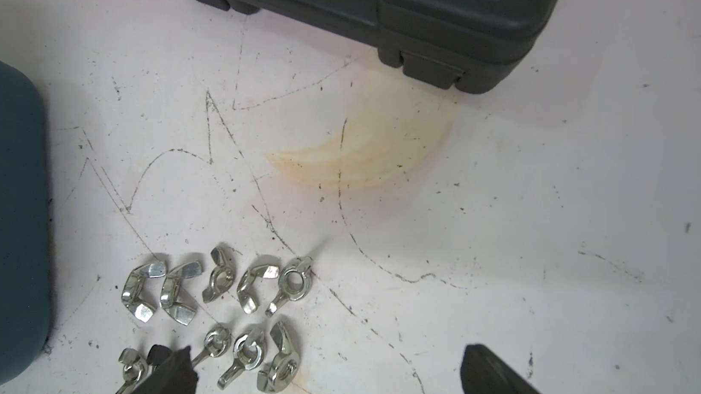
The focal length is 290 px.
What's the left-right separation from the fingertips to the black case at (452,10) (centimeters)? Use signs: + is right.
+5
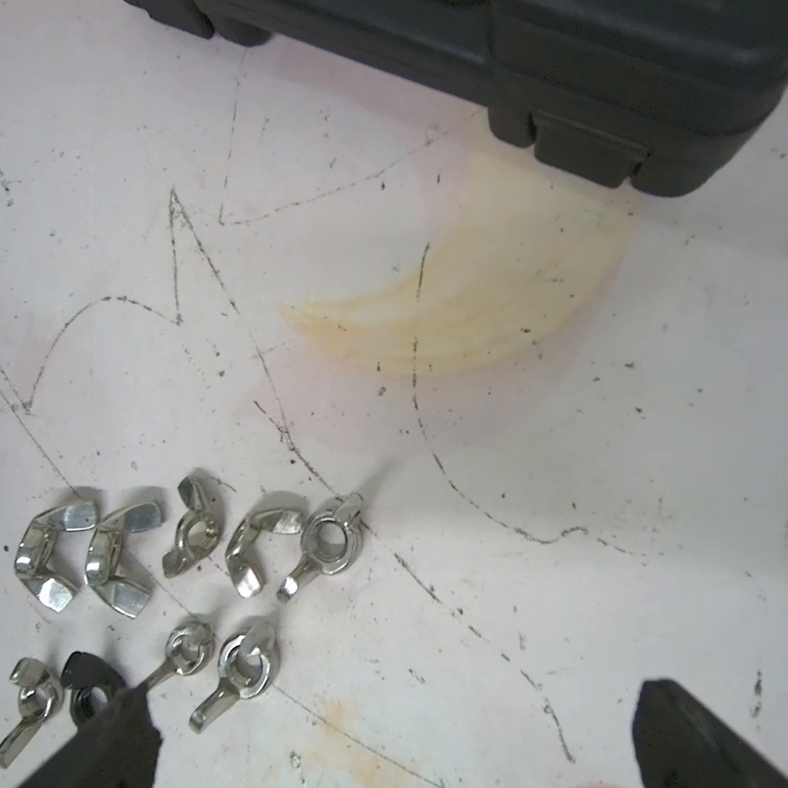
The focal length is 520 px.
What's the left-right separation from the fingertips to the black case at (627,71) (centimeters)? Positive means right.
+5
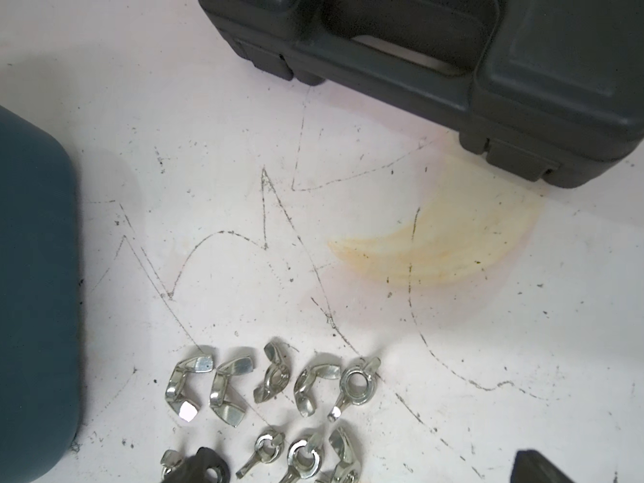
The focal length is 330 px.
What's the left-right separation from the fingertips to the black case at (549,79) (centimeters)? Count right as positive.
+7
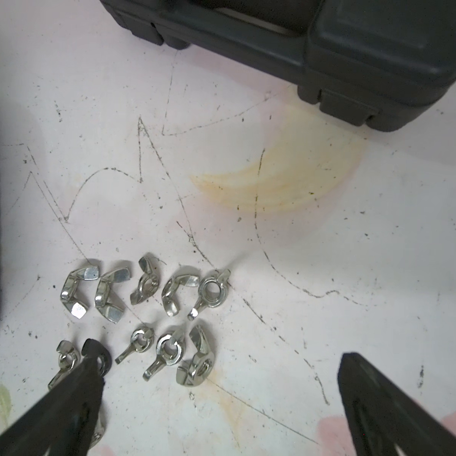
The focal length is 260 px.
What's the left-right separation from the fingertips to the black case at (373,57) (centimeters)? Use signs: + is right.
+7
